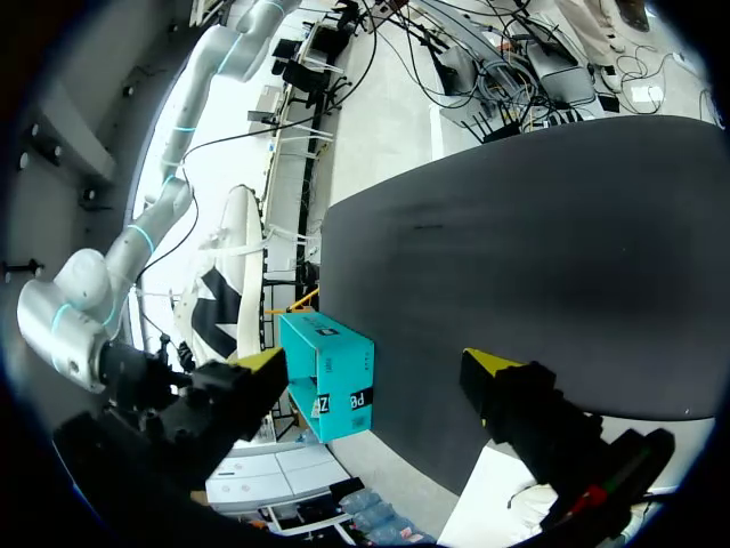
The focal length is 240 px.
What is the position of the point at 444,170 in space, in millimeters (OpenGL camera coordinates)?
(142, 189, -423)

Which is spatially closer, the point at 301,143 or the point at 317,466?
the point at 317,466

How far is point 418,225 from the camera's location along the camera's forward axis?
483mm

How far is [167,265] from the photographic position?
2286mm

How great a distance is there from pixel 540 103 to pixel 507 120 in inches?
8.34

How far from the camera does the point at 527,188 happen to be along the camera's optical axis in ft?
0.933

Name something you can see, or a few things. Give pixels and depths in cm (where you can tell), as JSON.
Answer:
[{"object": "teal shoebox", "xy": [332, 377], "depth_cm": 52.5}, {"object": "shoe", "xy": [633, 14]}]

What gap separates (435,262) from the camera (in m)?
0.442

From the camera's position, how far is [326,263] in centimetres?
87.2

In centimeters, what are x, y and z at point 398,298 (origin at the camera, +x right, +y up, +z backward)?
(6.2, -6.6, -52.7)

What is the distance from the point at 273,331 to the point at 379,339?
118.54 inches

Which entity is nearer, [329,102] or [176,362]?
[176,362]

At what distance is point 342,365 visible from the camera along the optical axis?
0.542 metres

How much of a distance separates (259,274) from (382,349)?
0.407 metres

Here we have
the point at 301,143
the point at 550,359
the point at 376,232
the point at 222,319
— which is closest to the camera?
the point at 222,319

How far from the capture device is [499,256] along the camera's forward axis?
0.330 metres

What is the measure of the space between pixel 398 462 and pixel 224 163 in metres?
4.053

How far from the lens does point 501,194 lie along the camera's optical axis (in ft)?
1.061
